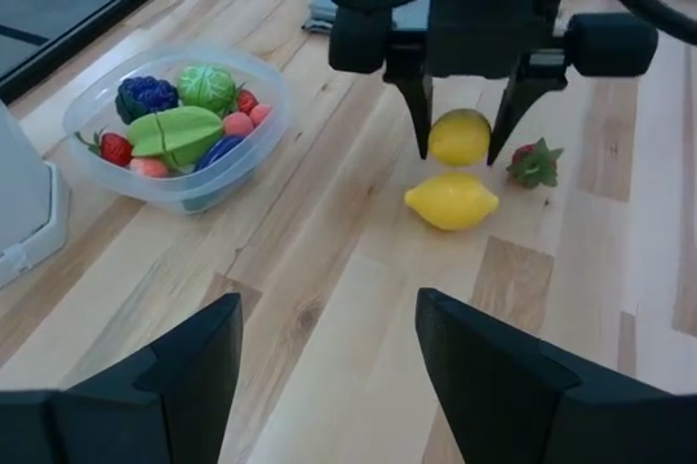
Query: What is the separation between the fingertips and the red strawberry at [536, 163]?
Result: 295 mm.
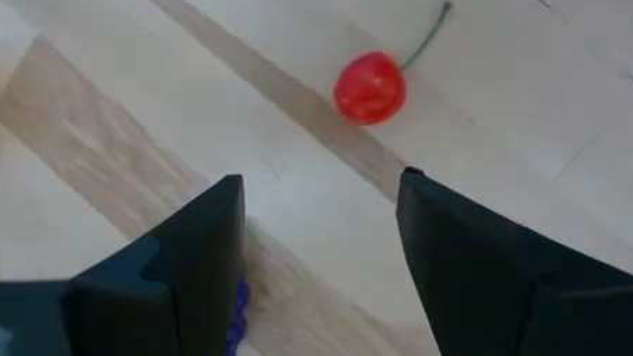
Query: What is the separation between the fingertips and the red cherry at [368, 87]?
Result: 56 mm.
